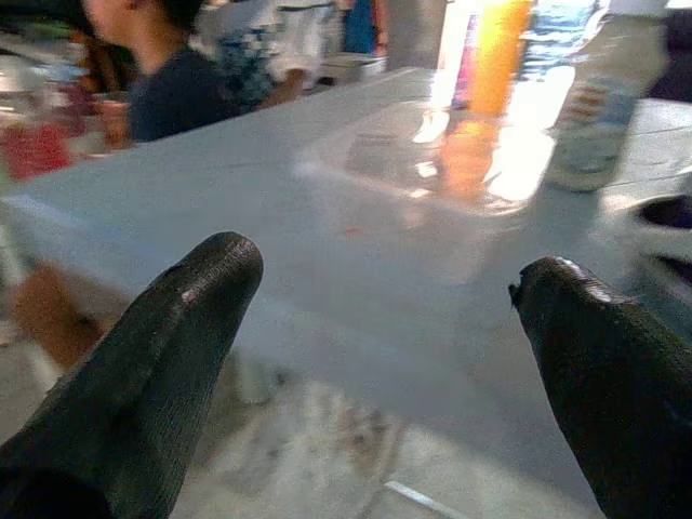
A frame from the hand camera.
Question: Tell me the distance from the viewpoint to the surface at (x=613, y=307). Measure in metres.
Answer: About 0.074 m.

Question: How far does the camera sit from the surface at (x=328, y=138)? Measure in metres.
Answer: About 0.409 m.

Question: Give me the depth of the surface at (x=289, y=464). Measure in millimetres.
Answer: About 936 mm.

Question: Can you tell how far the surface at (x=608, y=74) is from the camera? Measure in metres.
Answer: About 0.304 m.

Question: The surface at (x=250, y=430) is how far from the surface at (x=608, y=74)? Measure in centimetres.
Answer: About 95.5 cm.

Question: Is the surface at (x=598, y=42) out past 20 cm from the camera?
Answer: Yes.

